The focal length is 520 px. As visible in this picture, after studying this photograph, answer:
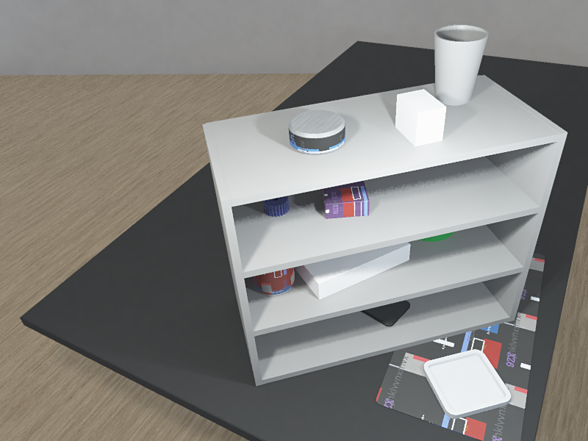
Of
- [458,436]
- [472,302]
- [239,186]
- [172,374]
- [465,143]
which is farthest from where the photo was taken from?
[472,302]

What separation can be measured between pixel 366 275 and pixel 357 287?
2.8 cm

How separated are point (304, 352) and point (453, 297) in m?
0.330

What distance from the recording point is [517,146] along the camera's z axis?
76.0cm

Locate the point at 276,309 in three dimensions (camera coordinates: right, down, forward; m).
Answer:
(-0.030, 0.153, 0.888)

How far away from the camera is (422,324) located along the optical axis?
1.011 m

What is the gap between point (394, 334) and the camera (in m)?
0.997

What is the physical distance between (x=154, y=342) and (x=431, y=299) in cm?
56.6

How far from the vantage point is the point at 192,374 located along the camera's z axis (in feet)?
3.192

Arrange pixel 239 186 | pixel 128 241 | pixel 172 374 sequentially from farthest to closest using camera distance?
pixel 128 241 > pixel 172 374 > pixel 239 186

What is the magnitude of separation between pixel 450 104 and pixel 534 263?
480 mm

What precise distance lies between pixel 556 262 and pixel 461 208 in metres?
0.426

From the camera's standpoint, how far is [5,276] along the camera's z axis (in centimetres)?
243.8

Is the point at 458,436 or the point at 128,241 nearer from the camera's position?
the point at 458,436

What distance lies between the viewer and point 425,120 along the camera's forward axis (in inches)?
29.29

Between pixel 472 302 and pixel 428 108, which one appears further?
pixel 472 302

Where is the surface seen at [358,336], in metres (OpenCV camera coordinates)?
(0.124, 0.222, 0.999)

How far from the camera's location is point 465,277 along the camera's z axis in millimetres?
918

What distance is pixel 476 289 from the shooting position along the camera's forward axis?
3.524 ft

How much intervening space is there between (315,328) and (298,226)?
0.877ft

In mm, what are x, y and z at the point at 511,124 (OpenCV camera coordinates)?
(334, -147, 798)

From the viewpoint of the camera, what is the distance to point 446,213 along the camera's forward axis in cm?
85.0

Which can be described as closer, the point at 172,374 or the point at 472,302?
the point at 172,374
